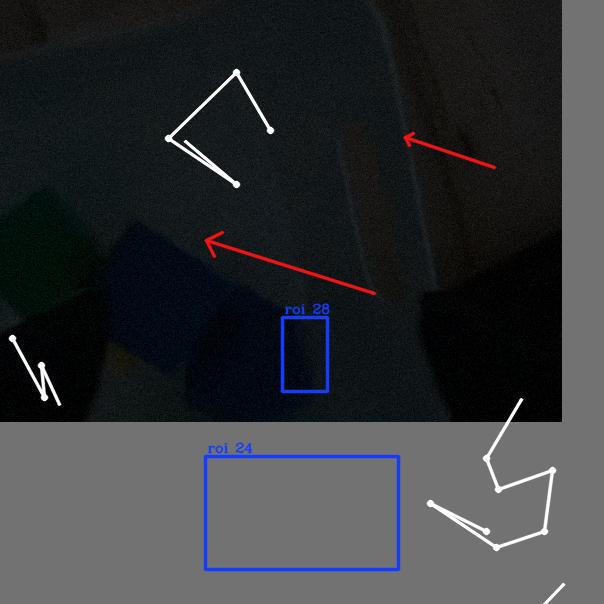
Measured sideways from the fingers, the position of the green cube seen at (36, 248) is 2.7 inches to the left.
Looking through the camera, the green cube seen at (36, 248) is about 6.2 inches away.
